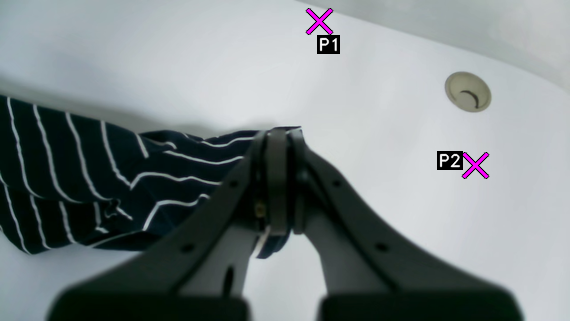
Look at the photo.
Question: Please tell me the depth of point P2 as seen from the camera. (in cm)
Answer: Approx. 30.5cm.

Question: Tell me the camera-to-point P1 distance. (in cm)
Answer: Approx. 34.9cm.

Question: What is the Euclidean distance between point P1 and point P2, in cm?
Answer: Approx. 28.5cm.

